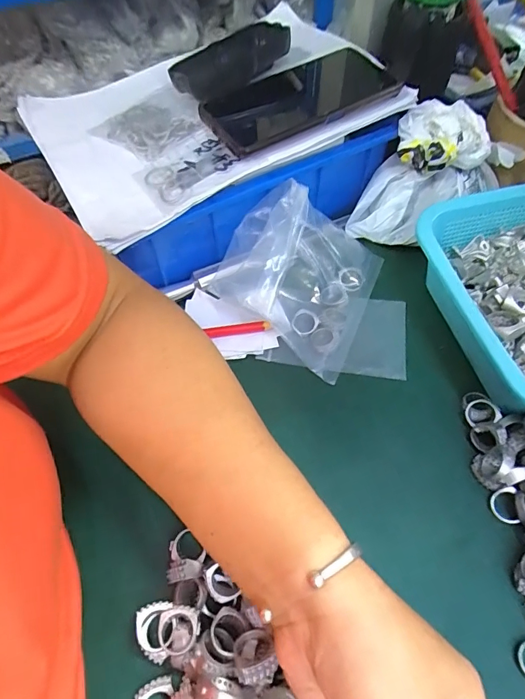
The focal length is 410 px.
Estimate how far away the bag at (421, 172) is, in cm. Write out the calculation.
Opposite edges: (345, 229), (488, 133)
Real size: about 16.1 cm
Size in the image = sqrt((488 - 345)^2 + (229 - 133)^2) = 172 px
Depth = focal length * real size / size in the image = 410 * 16.1 / 172 = 38.4 cm
